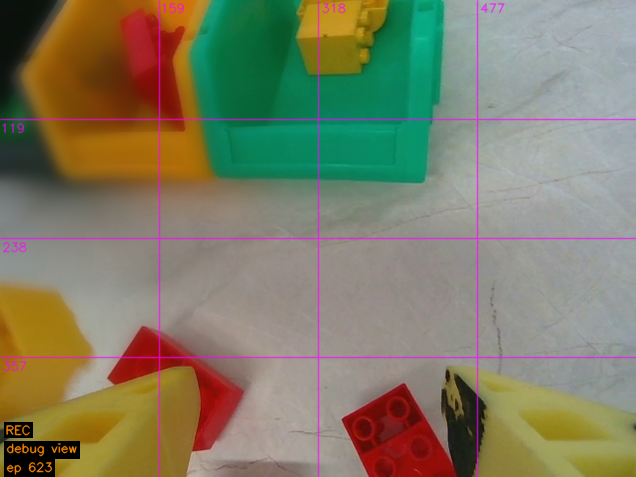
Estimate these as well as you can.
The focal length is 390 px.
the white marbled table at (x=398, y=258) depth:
0.209 metres
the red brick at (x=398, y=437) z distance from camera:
0.157 metres
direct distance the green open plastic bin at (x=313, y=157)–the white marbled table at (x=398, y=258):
0.070 metres
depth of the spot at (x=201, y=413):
0.182 metres
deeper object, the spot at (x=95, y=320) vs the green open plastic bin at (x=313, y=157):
The spot at (x=95, y=320)
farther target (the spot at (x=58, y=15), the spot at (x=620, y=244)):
The spot at (x=58, y=15)
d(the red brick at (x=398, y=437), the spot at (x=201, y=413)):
0.090 metres
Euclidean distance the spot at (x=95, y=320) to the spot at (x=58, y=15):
0.204 metres
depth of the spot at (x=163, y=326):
0.232 metres
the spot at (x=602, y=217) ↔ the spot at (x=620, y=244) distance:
0.015 metres
